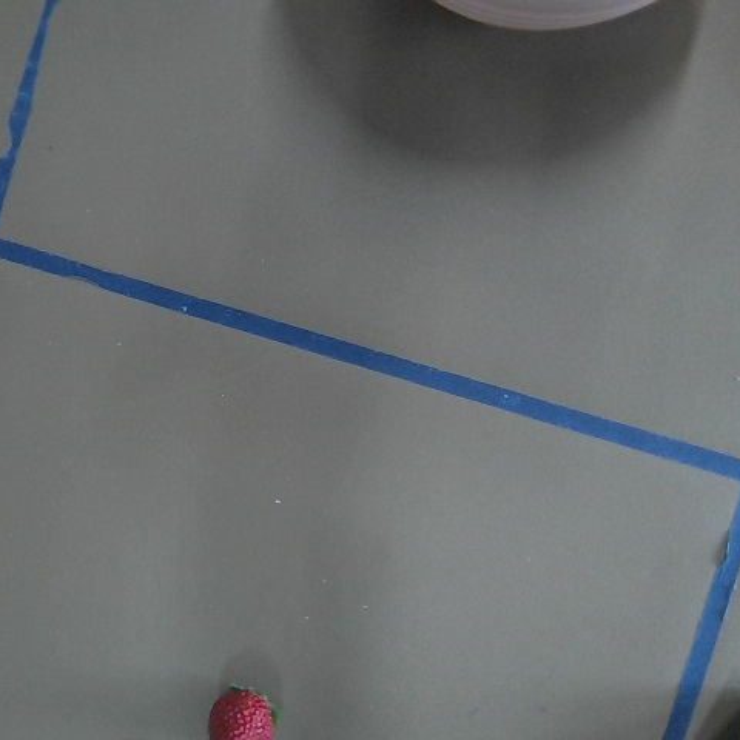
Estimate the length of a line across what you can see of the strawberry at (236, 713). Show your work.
Actual span ≈ 3.1 cm
Edges: (210, 713), (275, 713)
Span in the image = 275 - 210 = 65 px
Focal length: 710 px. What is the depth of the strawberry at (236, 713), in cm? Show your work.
Depth = focal length × actual span / span in the image = 710 × 3.1 / 65 = 33.9 cm
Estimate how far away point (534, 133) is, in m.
0.343
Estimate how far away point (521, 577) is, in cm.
34.2
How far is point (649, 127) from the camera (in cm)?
33.8
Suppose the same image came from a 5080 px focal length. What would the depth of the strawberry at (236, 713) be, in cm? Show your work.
Depth = focal length × actual span / span in the image = 5080 × 3.1 / 65 = 242.3 cm
